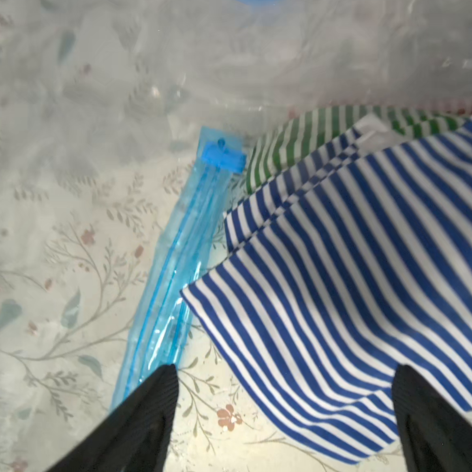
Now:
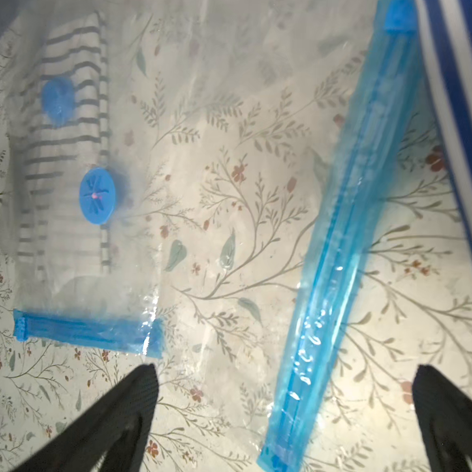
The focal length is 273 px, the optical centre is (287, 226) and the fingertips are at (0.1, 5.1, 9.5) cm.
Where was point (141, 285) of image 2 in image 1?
out of view
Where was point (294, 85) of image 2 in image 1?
[146, 170]
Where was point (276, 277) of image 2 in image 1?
[119, 333]
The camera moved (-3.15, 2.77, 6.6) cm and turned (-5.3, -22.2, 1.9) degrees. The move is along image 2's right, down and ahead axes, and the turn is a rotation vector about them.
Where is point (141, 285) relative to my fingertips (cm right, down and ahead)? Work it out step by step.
Match in image 1: out of view, so can't triangulate
Depth by eye ~ 26.9 cm
Right of the camera ~ -14.4 cm
Down from the camera ~ 5.4 cm
Offset = (right, down, depth) - fingertips = (-14.4, 5.4, 26.9) - (0.1, 5.1, 9.5) = (-14.5, 0.3, 17.4) cm
If I closed now, would that point be between the fingertips? no
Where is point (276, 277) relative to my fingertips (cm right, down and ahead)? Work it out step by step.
Match in image 1: (119, 333)
Lens distortion: small
With the camera's turn undone = (119, 333) rotated by (5.3, 22.2, -1.9) degrees = (247, 296)
Parallax in x = 247 - 276 = -29 px
Pixels from centre = 247 - 287 = -40 px
Depth = (focal length * move right - pixels from centre * move ahead) / parallax = (273 * (-3.15) - (-40) * 6.6) / (-29) = (-859.95 - (-264)) / (-29) = -595.95 / (-29) = 20.6 cm
Right of the camera ~ -0.8 cm
Down from the camera ~ 3.6 cm
Offset = (right, down, depth) - fingertips = (-0.8, 3.6, 20.6) - (0.1, 5.1, 9.5) = (-0.9, -1.5, 11.1) cm
If I closed now, would that point be between the fingertips? no
